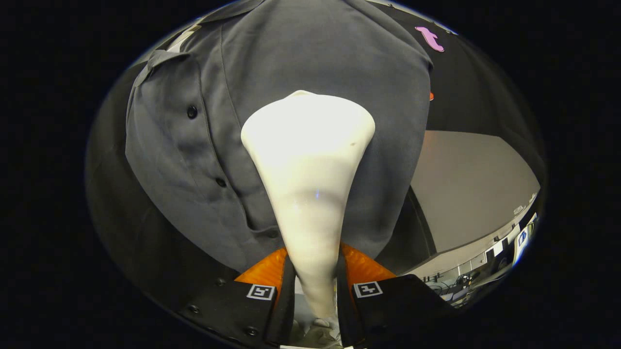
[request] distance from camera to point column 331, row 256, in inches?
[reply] 4.2in
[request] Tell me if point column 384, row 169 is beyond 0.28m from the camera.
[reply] no
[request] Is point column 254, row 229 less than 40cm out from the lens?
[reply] yes
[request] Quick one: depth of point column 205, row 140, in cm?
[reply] 13.9cm
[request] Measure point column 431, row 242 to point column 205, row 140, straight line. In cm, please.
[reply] 28.8cm
